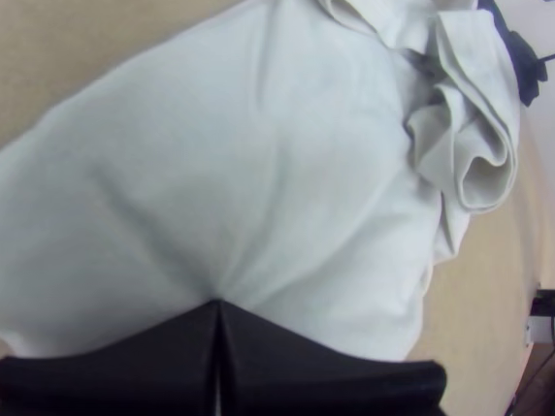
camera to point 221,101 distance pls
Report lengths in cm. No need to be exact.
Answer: I'd say 12cm.
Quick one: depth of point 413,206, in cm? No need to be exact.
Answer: It's about 16cm away.
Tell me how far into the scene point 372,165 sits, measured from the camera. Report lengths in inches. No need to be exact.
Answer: I'd estimate 6in.
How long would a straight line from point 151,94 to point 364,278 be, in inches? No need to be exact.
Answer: The distance is about 4in.
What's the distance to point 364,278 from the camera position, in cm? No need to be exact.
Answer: I'd say 14cm.
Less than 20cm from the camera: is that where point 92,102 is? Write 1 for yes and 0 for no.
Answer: 1
